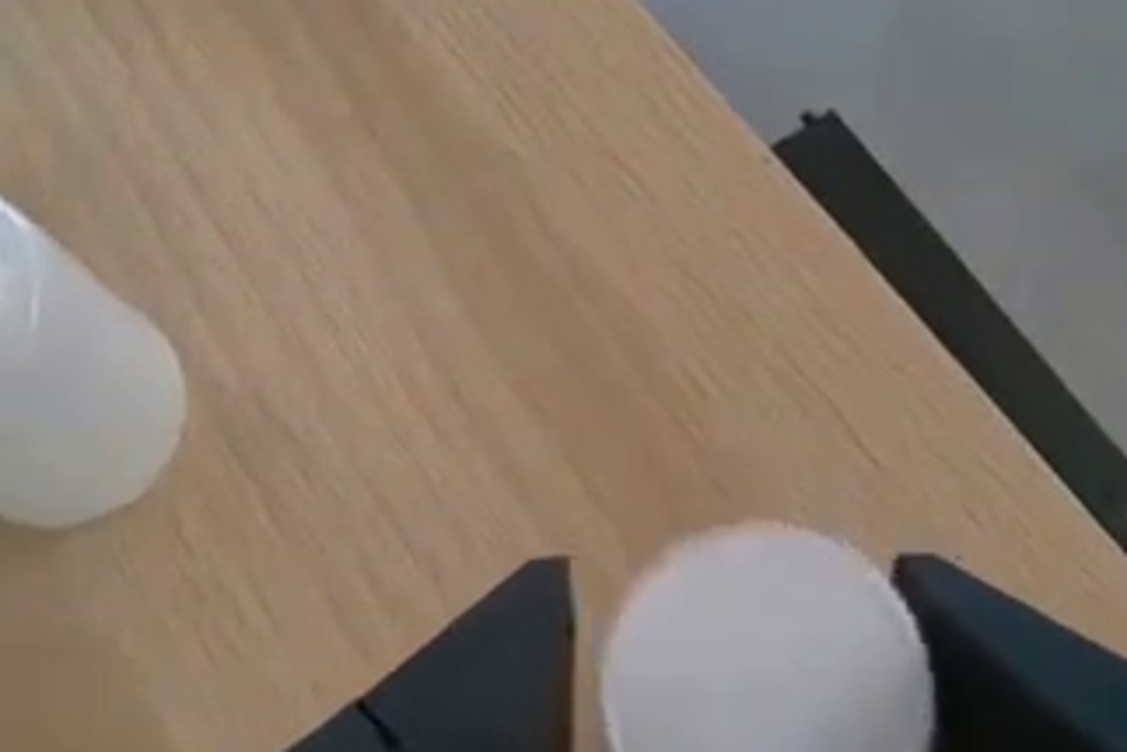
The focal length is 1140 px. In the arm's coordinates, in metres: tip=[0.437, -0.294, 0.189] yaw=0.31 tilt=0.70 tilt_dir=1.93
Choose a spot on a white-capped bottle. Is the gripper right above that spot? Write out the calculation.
White-capped bottle: at (768, 694)
Going straight down, the gripper lands at: (751, 598)
Gap right in the image ≈ 0.000 m
Gap up in the image ≈ -0.010 m
Image right, in the arm's axes = (cos(yaw), sin(yaw)) = (cos(0.31), sin(0.31)) = (0.952, 0.305)
Image up, in the arm's axes = (-sin(yaw), cos(yaw)) = (-0.305, 0.952)
Move = gap right × image right + gap up × image up = 0.000 × (0.952, 0.305) + (-0.010) × (-0.305, 0.952) = (0.003, -0.010) m
Goal = tip + move = (0.437, -0.294) + (0.003, -0.010) = (0.440, -0.304) m
Distance to move = √(0.003² + (-0.010)²) = 0.010 m
Lined up (within 0.02 m)? 0.010 < 0.02, so yes
